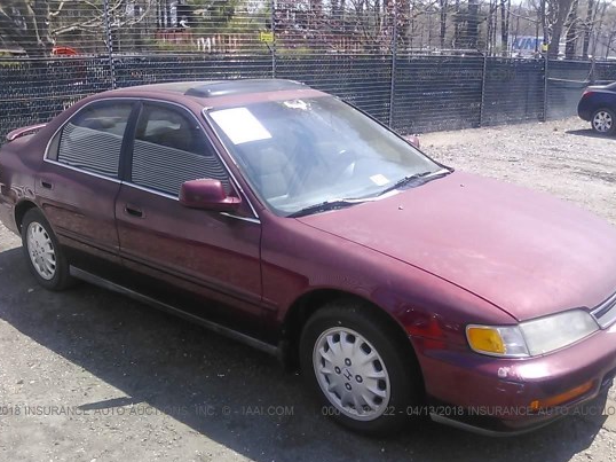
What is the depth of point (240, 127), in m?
3.904
